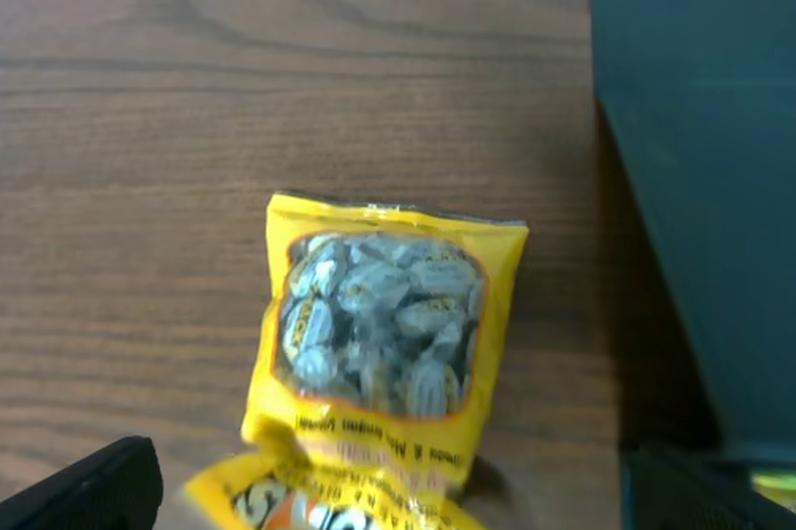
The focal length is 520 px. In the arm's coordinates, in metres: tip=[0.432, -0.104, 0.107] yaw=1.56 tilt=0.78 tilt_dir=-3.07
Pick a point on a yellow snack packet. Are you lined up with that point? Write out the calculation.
Yellow snack packet: at (385, 342)
Where the gripper would land if it went straight down: (405, 463)
Gap right in the picture ≈ -0.007 m
Gap up in the picture ≈ 0.041 m
Picture right, in the arm's axes = (cos(yaw), sin(yaw)) = (cos(1.56), sin(1.56)) = (0.011, 1.000)
Picture up, in the arm's axes = (-sin(yaw), cos(yaw)) = (-1.000, 0.011)
Move = gap right × picture right + gap up × picture up = -0.007 × (0.011, 1.000) + 0.041 × (-1.000, 0.011) = (-0.041, -0.007) m
Goal = tip + move = (0.432, -0.104) + (-0.041, -0.007) = (0.391, -0.111) m
Length of the move = √((-0.041)² + (-0.007)²) = 0.042 m
Lined up (within 0.02 m)? 0.042 ≥ 0.02, so no
